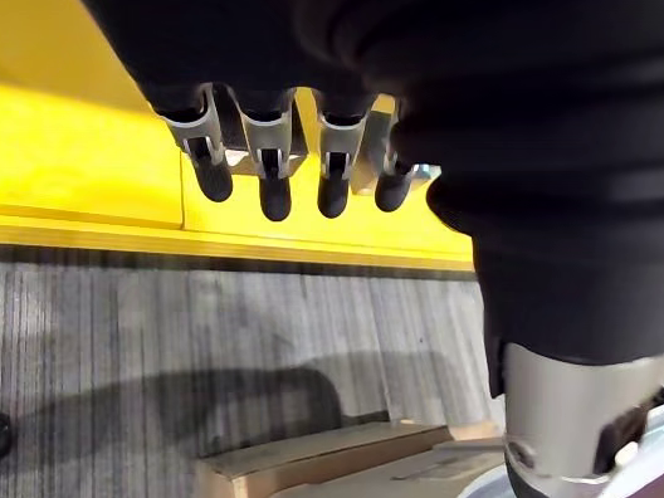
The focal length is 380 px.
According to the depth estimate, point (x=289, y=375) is 24 in from the camera.
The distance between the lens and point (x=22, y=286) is 19 in.
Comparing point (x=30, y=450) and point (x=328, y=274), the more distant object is point (x=328, y=274).
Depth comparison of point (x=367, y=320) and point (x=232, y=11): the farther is point (x=367, y=320).
